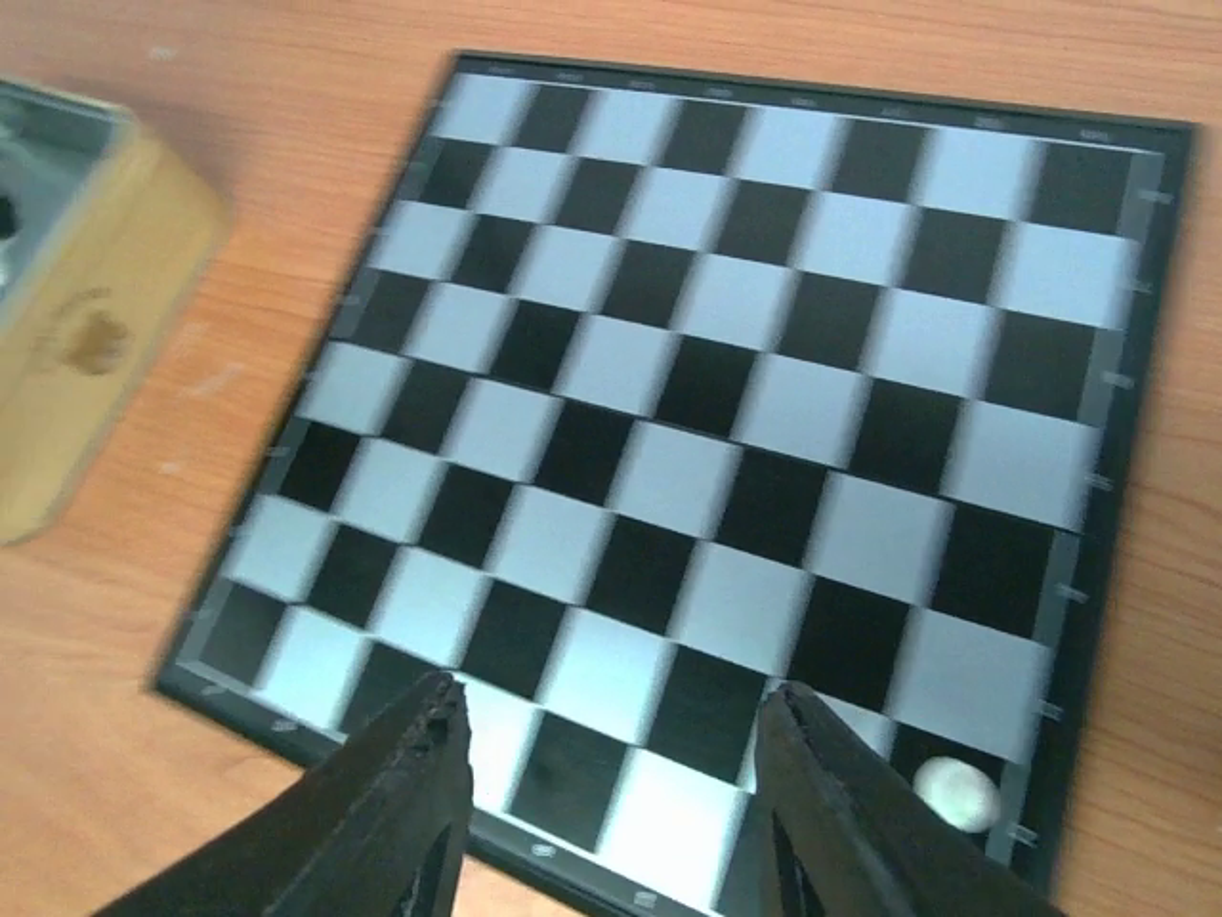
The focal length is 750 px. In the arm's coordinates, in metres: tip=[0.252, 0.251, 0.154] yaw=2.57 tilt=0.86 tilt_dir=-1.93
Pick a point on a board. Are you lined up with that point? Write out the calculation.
Board: pixel (715, 390)
Going straight down, the gripper lands at: (730, 718)
Error right in the image ≈ 0.000 m
Error up in the image ≈ 0.100 m
Image right, in the arm's axes = (cos(yaw), sin(yaw)) = (cos(2.57), sin(2.57)) = (-0.841, 0.541)
Image up, in the arm's axes = (-sin(yaw), cos(yaw)) = (-0.541, -0.841)
Move = error right × image right + error up × image up = 0.000 × (-0.841, 0.541) + 0.100 × (-0.541, -0.841) = (-0.054, -0.084) m
New position = tip + move = (0.252, 0.251) + (-0.054, -0.084) = (0.198, 0.167) m
Distance to move = √((-0.054)² + (-0.084)²) = 0.100 m
Lined up (within 0.02 m)? 0.100 ≥ 0.02, so no
